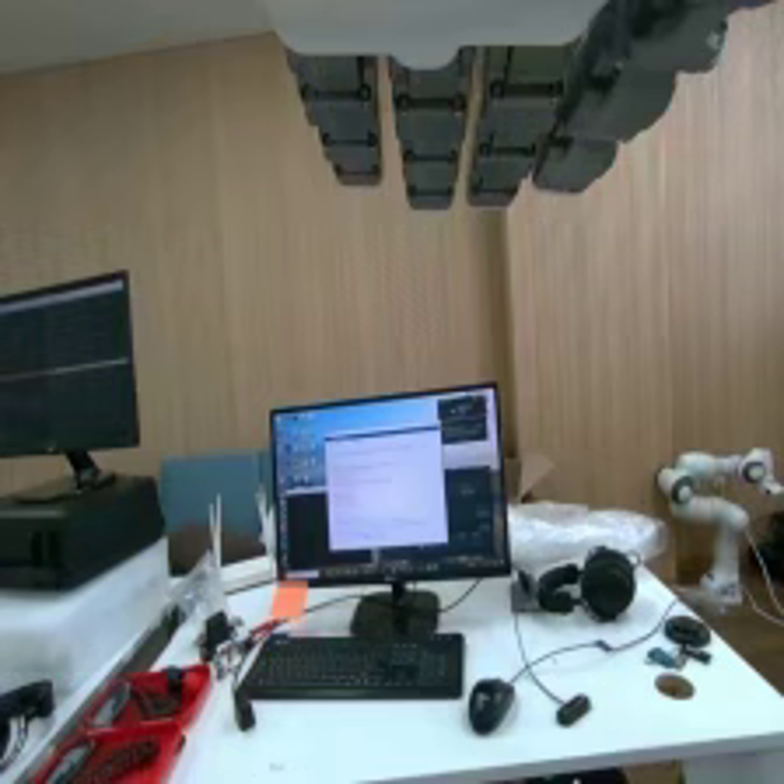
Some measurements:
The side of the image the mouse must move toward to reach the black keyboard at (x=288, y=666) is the left.
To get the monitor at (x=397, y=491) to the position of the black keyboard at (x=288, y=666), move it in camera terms 222 mm left, 253 mm down and 116 mm back.
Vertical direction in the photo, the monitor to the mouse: down.
